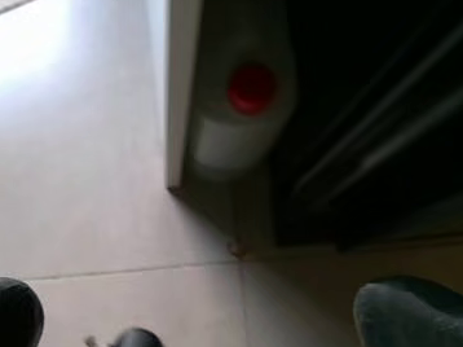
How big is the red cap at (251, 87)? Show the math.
Physical size ≈ 4.6 cm
Edge pixels: (233, 106), (269, 69)
Apparent size = √((269 - 233)² + (106 - 69)²) = 52 px
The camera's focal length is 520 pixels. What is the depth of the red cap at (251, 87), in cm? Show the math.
Distance from the camera = focal length · physical size / apparent size = 520 · 4.6 / 52 = 46.0 cm
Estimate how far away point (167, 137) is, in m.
0.484
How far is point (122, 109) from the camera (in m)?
0.713
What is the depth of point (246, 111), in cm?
47.6
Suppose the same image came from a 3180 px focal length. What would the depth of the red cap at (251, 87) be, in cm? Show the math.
Distance from the camera = focal length · physical size / apparent size = 3180 · 4.6 / 52 = 281.3 cm
